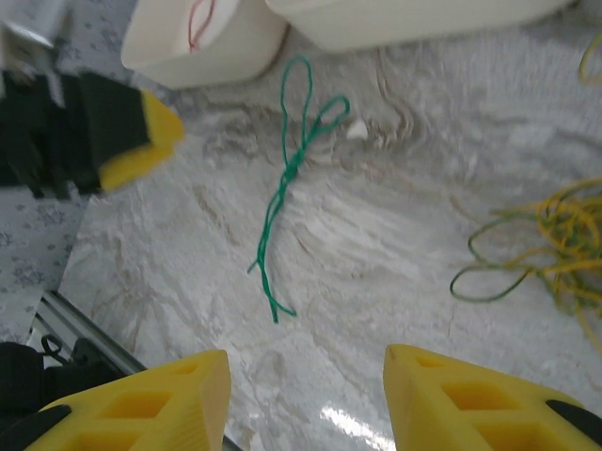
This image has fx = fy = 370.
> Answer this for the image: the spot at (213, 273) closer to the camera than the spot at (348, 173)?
No
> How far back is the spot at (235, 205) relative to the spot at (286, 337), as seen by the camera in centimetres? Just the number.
8.5
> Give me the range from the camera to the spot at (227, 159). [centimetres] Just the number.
42.5
